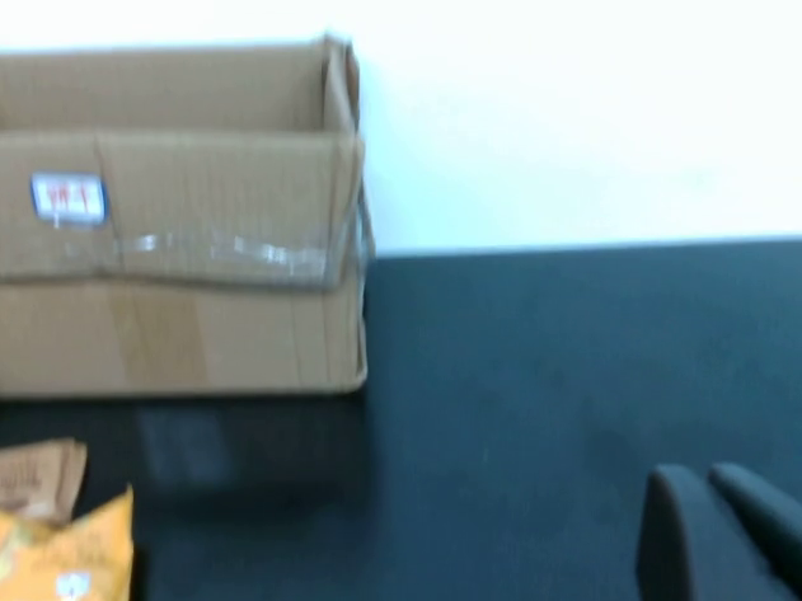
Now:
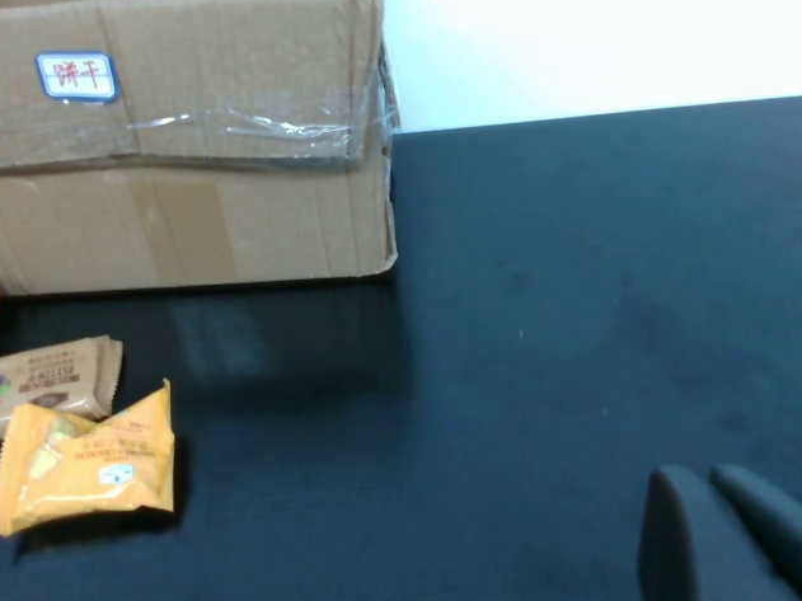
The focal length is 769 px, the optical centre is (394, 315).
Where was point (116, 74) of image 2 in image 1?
[107, 198]
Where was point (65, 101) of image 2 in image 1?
[55, 219]
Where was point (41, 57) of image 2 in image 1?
[36, 181]
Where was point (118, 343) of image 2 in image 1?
[83, 449]
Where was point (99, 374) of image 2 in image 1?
[62, 480]
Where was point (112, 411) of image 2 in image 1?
[72, 517]
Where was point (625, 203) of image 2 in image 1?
[582, 332]
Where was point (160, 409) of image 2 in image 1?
[121, 523]
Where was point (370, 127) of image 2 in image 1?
[347, 258]
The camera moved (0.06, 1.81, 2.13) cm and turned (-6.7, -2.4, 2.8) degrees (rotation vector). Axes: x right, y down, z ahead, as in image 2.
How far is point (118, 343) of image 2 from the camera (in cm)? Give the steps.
Same point in image 1: (83, 449)
Lens distortion: small
With the camera's turn undone = (83, 449) rotated by (6.7, 2.4, -2.8) degrees = (129, 370)
Parallax in y = 370 - 343 = 27 px
Pixels from centre = 370 - 315 = 55 px
Depth = (focal length * move down - pixels from centre * move ahead) / parallax = (769 * 1.81 - 55 * 2.13) / 27 = (1391.89 - 117.15) / 27 = 1274.74 / 27 = 47.2 cm
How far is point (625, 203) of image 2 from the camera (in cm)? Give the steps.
Same point in image 1: (582, 332)
Lens distortion: small
With the camera's turn undone = (582, 332) rotated by (6.7, 2.4, -2.8) degrees = (616, 231)
Parallax in y = 231 - 203 = 28 px
Pixels from centre = 231 - 315 = -84 px
Depth = (focal length * move down - pixels from centre * move ahead) / parallax = (769 * 1.81 - (-84) * 2.13) / 28 = (1391.89 - (-178.92)) / 28 = 1570.81 / 28 = 56.1 cm
